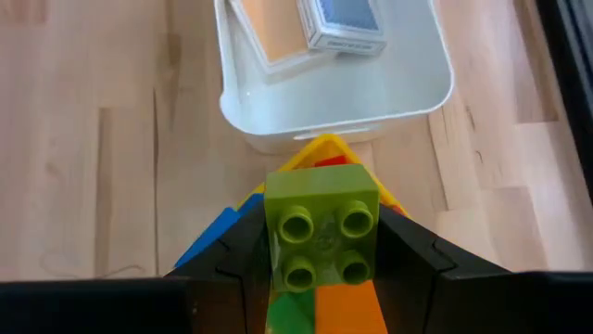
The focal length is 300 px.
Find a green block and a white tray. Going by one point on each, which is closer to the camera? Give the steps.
Green block: at (320, 199), depth ≈ 8.2 cm
White tray: at (343, 97), depth ≈ 25.3 cm
Compare the depths: 8.2 < 25.3
Answer: green block
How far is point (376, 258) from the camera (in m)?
0.088
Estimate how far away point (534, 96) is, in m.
0.271
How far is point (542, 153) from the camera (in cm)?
26.0
